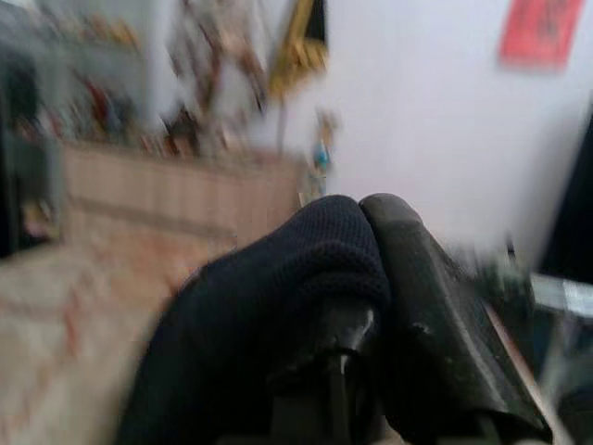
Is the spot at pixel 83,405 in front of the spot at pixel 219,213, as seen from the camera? Yes
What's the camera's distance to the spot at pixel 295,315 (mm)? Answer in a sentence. In this image, the depth of the spot at pixel 295,315 is roughly 63 mm.
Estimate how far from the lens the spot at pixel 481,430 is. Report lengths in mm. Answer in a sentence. From the viewpoint of this photo, the spot at pixel 481,430 is 66 mm away.
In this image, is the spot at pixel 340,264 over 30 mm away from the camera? Yes
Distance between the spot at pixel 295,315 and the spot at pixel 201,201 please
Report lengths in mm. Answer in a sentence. The direct distance between the spot at pixel 295,315 and the spot at pixel 201,201 works out to 892 mm.
